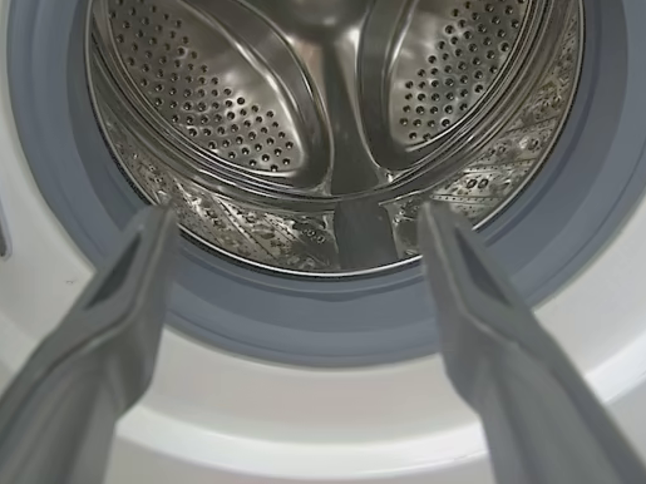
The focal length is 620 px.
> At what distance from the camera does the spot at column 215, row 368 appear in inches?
16.1
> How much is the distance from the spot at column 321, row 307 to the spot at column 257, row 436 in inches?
3.9
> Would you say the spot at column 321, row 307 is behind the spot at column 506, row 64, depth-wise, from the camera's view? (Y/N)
N
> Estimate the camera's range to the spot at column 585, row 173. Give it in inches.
13.9
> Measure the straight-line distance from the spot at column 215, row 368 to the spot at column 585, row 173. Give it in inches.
10.1
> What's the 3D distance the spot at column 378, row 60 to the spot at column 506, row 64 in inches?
5.8
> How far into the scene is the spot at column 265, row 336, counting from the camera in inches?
15.5
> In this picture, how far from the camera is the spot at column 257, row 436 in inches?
17.2
